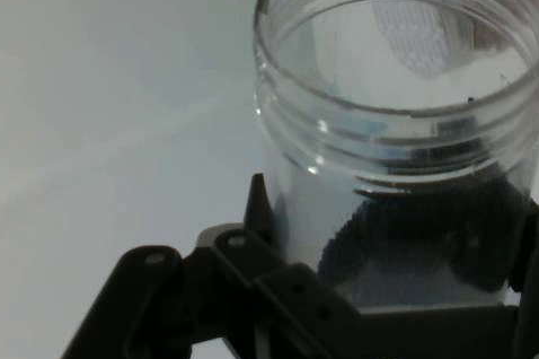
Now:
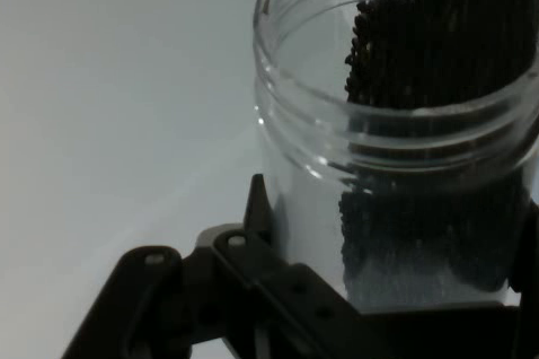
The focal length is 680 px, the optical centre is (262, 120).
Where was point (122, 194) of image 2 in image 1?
[36, 143]
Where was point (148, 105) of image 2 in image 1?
[90, 62]
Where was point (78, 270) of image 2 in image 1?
out of view
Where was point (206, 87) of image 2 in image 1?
[153, 62]
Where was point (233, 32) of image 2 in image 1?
[195, 16]
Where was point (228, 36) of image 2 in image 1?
[189, 19]
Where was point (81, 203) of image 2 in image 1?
out of view
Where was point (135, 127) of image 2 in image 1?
[71, 79]
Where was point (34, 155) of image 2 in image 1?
out of view
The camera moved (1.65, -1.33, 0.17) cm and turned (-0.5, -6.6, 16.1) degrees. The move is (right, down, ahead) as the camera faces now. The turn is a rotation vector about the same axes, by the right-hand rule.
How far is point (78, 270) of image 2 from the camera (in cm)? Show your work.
In image 1: out of view, so can't triangulate
Estimated depth ≈ 92.4 cm
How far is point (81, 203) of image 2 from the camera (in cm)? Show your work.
In image 1: out of view, so can't triangulate
Estimated depth ≈ 90.1 cm
